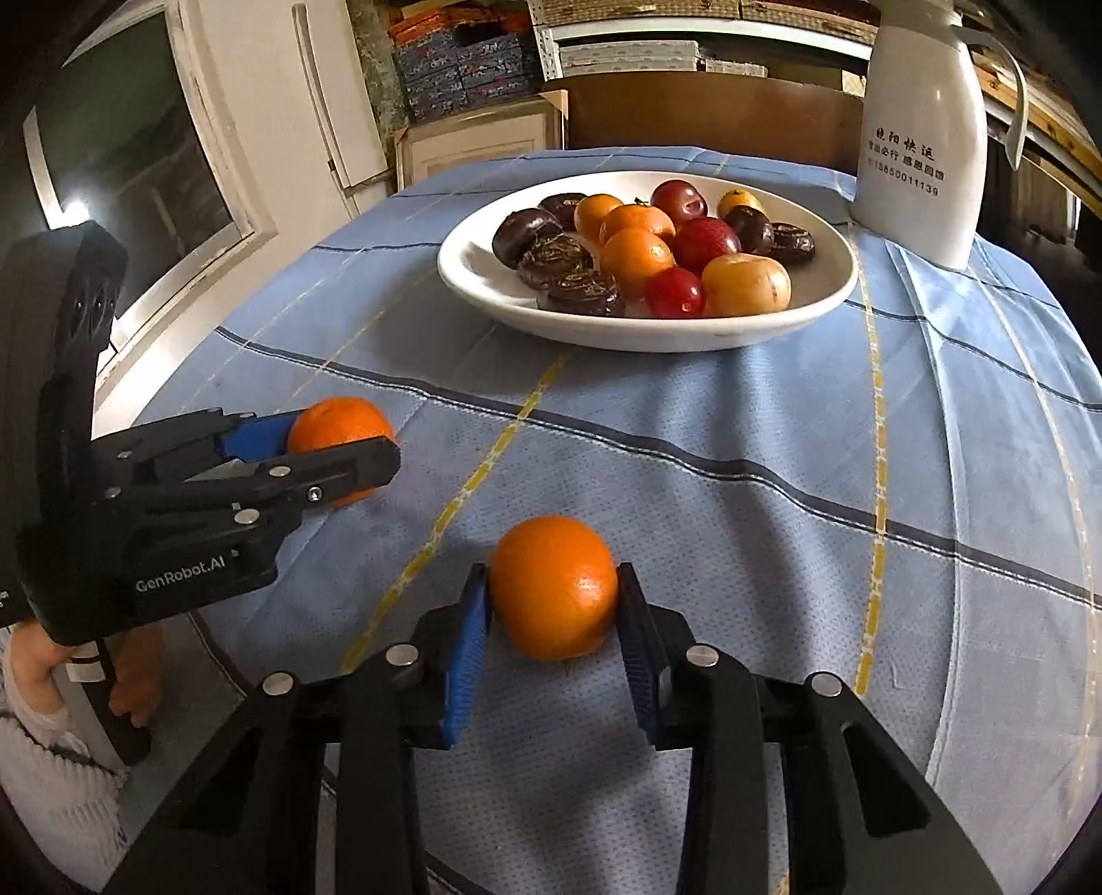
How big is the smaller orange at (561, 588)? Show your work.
True span: about 3.4 cm
Edges: (489, 588), (618, 588)
Apparent span = 618 - 489 = 129 px
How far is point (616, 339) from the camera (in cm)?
16.2
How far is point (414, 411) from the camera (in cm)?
19.8
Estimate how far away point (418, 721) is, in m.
0.062
